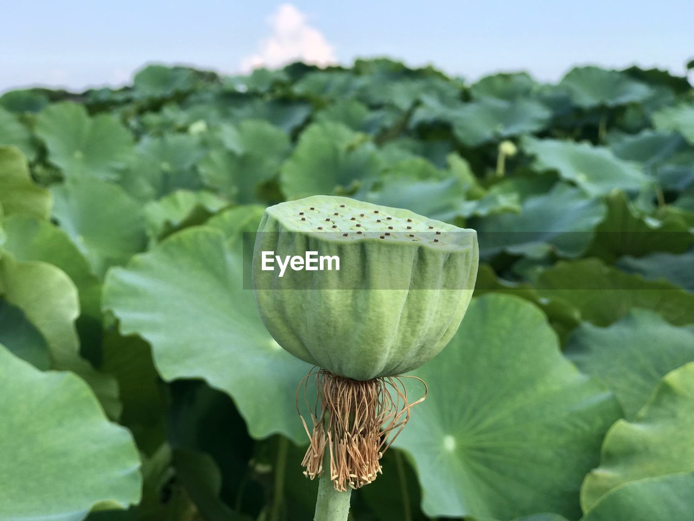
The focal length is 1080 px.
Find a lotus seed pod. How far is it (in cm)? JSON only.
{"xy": [367, 285], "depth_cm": 48.3}
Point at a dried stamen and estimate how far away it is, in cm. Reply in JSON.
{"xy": [353, 424], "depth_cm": 53.1}
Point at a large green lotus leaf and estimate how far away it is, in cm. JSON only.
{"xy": [207, 324], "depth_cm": 96.9}
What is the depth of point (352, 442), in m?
0.530
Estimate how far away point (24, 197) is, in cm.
125.8
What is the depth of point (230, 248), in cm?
107.0
